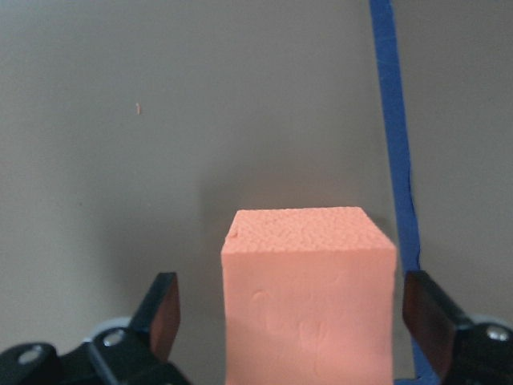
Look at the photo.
Input: After the wrist spins the camera 180 degrees about its viewing axis, where does the blue tape near 383,24 appear, right or left?
Output: left
Input: To move the blue tape near 383,24 toward the middle of the image, do I slide it left or right?
Output: left
